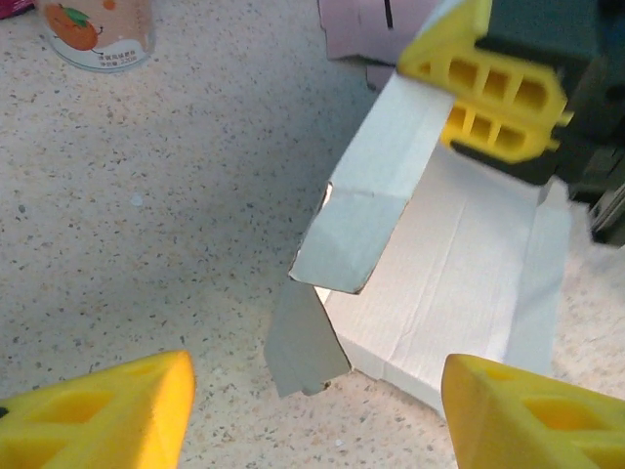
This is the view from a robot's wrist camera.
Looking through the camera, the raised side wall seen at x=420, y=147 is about 0.127 m away.
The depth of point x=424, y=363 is 0.247 m.
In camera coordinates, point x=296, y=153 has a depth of 0.290 m.
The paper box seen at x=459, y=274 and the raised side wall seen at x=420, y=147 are 0.181 m apart.
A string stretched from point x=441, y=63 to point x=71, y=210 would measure 0.222 m.
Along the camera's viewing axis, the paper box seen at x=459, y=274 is 0.282 m out.
